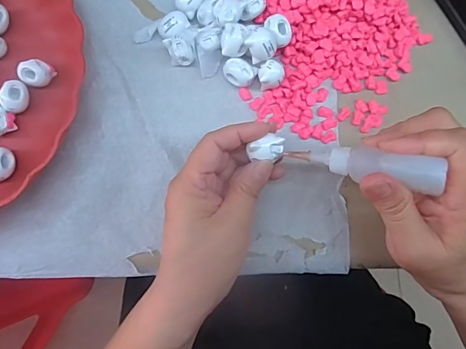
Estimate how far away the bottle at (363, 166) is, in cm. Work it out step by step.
Endpoints: (285, 152), (446, 182)
Actual size ≈ 9.8 cm
Apparent size = √((446 − 285)² + (182 − 152)²) = 164 px
Focal length ≈ 400 px
Distance = focal length × actual size ÷ apparent size = 400 × 9.8 ÷ 164 = 23.9 cm
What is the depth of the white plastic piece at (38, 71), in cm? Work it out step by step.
Endpoints: (16, 73), (56, 73)
Actual size ≈ 3.1 cm
Apparent size = 56 − 16 = 40 px
Distance = focal length × actual size ÷ apparent size = 400 × 3.1 ÷ 40 = 31.0 cm
